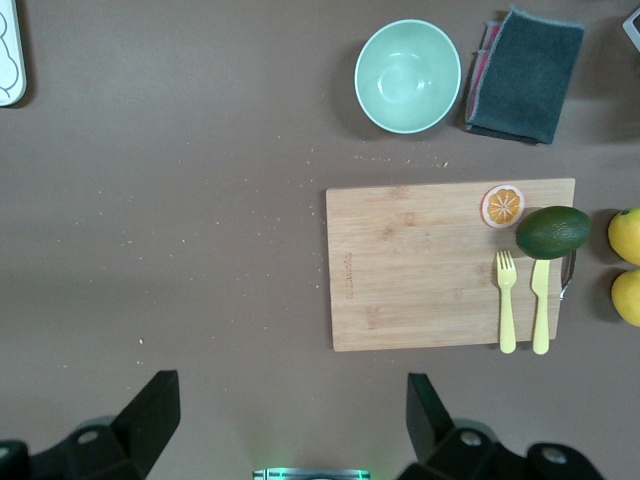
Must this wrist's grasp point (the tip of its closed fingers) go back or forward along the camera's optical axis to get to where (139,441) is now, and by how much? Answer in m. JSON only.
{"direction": "back", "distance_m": 0.047}

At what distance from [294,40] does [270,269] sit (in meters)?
0.297

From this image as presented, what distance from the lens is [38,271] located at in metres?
0.541

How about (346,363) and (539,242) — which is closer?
(539,242)

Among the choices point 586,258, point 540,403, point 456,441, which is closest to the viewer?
point 456,441

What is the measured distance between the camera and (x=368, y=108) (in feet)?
1.486

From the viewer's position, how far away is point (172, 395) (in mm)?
146

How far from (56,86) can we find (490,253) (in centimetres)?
60.2

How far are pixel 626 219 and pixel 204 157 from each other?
1.814ft

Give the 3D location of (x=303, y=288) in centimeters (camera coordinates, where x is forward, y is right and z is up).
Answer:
(55.2, -2.7, -6.7)

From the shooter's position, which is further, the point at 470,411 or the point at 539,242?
the point at 470,411

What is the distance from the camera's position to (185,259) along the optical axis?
0.540 meters

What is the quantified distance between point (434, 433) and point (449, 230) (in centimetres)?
43.2

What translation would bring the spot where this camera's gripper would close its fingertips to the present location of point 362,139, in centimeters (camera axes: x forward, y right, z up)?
(33.6, 6.2, 19.2)

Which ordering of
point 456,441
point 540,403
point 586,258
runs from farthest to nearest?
point 540,403, point 586,258, point 456,441

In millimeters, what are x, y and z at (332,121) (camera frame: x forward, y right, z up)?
(493, 13, 153)

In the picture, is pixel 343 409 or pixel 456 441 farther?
pixel 343 409

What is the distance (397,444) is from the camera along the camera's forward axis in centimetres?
62.6

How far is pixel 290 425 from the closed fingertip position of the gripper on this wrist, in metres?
0.510

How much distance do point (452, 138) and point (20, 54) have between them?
1.784 feet

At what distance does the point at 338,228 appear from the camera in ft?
1.693

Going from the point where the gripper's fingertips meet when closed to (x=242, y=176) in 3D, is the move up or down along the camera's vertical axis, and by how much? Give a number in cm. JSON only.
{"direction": "up", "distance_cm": 14.6}

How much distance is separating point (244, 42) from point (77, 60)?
0.682 ft

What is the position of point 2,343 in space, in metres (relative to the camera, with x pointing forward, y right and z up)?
(0.568, -0.473, -0.151)

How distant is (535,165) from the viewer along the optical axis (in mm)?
509

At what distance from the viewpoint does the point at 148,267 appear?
0.542 meters

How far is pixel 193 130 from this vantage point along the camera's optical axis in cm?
49.5
